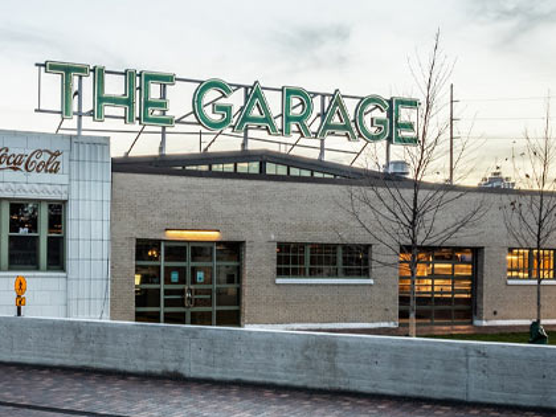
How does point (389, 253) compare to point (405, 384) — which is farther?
point (389, 253)

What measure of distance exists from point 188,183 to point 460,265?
36.7ft

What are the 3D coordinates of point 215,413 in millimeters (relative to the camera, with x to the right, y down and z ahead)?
(-777, 2525, 10446)

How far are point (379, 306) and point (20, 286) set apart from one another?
12.8m

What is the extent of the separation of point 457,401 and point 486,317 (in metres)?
20.2

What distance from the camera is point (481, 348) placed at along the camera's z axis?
11245 millimetres

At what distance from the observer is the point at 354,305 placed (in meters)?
27.9

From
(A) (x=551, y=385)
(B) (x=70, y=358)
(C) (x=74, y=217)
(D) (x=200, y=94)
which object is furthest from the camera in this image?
(D) (x=200, y=94)

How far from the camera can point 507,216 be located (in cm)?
3131

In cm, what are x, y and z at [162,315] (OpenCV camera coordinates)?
(-342, 316, 2500)

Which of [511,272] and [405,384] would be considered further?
[511,272]

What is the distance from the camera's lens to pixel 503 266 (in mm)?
31184

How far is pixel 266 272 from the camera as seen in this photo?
26.4 metres

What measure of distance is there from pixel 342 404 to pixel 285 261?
16.0 m

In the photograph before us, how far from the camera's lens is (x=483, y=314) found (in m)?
30.7

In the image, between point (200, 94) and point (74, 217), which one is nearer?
point (74, 217)

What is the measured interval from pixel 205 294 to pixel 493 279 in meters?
11.2

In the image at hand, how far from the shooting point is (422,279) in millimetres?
30267

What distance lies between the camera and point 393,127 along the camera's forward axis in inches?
1233

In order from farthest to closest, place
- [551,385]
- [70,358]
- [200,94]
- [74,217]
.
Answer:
[200,94], [74,217], [70,358], [551,385]

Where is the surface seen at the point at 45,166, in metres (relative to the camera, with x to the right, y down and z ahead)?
(-6.30, -1.15, 22.87)

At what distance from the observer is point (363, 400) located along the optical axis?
452 inches

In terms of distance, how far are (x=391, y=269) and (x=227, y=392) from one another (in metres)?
17.4
